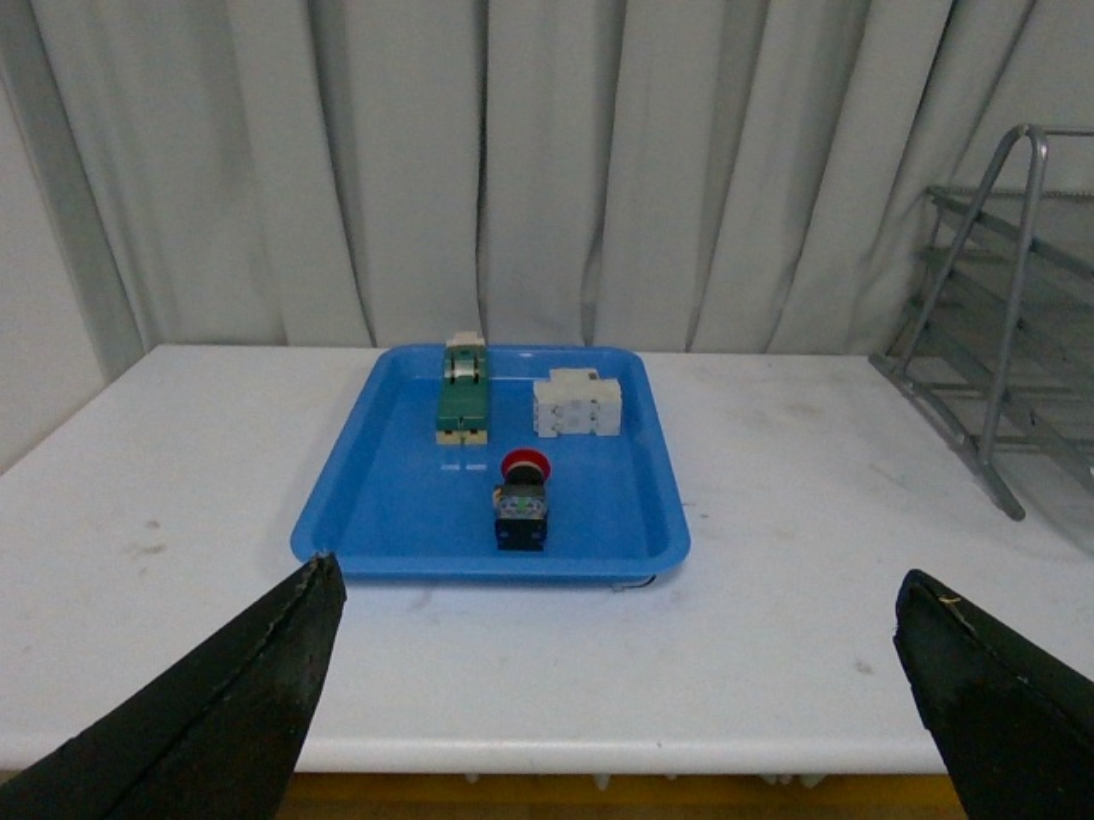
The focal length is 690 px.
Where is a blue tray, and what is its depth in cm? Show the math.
Position in the image: (395, 511)
Opposite edges: (328, 459), (670, 464)
Size in pixels = sqrt((670 - 328)^2 + (464 - 459)^2) = 342 px
True size ≈ 26.5 cm
Depth = focal length * true size / size in pixels = 690 * 26.5 / 342 = 53.5 cm
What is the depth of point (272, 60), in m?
0.590
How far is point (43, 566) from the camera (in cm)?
47.0
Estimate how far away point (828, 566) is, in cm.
48.3
